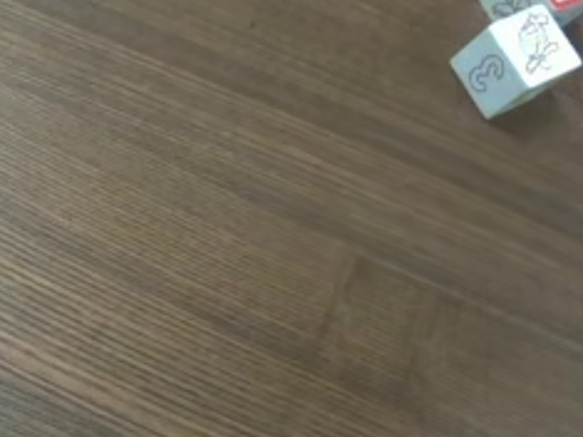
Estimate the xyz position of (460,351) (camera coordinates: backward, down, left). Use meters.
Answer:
(-0.326, 0.051, -0.061)

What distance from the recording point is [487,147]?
36.3 centimetres

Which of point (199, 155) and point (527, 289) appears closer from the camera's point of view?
point (199, 155)

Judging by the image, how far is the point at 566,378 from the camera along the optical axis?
0.340 meters

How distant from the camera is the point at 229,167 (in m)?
0.315

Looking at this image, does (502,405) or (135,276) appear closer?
(135,276)

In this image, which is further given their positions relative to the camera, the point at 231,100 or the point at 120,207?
the point at 231,100

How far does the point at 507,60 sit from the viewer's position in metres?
0.347

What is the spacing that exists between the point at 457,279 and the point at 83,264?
0.147m

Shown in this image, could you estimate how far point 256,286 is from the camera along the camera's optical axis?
303mm

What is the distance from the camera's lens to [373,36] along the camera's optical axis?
14.24 inches

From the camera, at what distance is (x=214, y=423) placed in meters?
0.279

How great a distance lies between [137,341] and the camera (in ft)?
0.912

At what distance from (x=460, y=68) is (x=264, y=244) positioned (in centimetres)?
12.2

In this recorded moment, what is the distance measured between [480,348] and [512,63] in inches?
4.40

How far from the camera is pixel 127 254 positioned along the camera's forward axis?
28.7cm

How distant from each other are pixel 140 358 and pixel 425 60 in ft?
0.594

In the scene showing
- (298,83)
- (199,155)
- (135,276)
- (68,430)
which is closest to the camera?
(68,430)

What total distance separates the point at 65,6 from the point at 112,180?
7.5 centimetres

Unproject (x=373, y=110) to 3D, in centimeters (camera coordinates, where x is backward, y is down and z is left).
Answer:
(-34.9, -4.4, -3.1)

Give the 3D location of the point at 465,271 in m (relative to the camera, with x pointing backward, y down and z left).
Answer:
(-0.339, 0.021, -0.065)

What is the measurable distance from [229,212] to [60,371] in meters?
0.088

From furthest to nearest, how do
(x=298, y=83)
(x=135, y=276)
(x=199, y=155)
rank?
(x=298, y=83) → (x=199, y=155) → (x=135, y=276)
